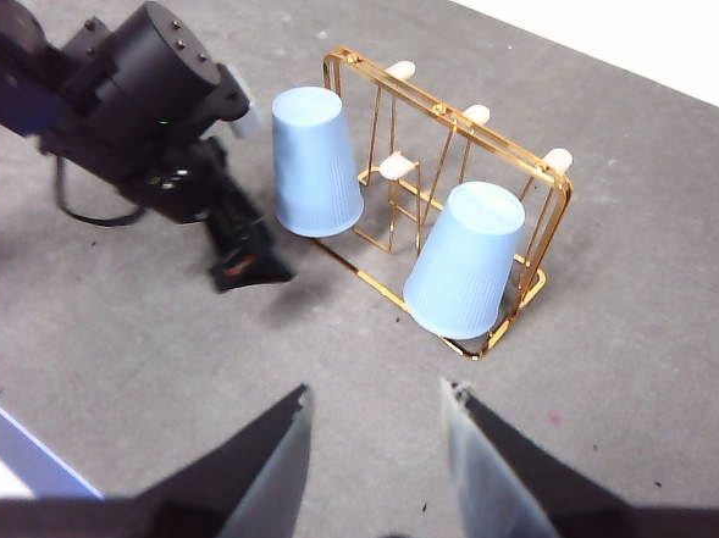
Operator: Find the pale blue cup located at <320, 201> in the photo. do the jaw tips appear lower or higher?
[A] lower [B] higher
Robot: [A] lower
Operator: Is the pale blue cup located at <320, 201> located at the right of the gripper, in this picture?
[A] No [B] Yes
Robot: [A] No
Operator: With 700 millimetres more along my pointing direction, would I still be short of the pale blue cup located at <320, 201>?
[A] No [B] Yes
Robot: [A] No
